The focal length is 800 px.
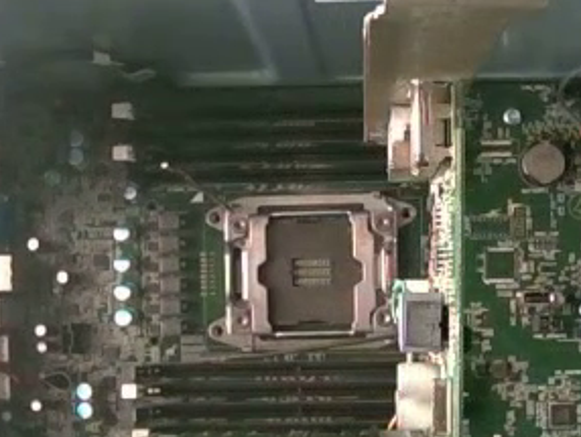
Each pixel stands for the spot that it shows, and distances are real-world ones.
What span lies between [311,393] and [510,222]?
0.420 feet

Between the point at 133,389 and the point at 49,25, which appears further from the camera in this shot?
the point at 133,389

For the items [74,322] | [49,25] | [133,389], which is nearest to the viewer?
[49,25]

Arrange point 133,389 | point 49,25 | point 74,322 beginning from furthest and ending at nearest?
point 74,322 → point 133,389 → point 49,25

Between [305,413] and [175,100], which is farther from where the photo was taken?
[175,100]

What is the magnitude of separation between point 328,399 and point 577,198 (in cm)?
15.7

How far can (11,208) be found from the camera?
0.42 metres

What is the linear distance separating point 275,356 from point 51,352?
0.11 metres

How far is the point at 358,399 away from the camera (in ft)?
1.25

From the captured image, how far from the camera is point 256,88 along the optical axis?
0.41 meters

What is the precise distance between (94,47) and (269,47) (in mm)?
74

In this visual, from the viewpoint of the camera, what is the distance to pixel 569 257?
38.0cm

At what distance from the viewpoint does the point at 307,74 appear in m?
0.39

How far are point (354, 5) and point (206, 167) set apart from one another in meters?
0.13

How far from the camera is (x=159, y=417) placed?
38.9cm

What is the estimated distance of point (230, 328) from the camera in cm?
39.4

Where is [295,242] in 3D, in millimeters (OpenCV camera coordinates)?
(3, 13, 396)

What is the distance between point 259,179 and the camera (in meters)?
0.40

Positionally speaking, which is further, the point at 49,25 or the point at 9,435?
the point at 9,435

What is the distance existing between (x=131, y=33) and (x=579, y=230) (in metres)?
0.22

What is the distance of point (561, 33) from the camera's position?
32.9 cm

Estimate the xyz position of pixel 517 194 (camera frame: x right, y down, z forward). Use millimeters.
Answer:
(111, -12, 387)

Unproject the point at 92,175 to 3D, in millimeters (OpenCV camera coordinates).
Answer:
(-97, -20, 415)
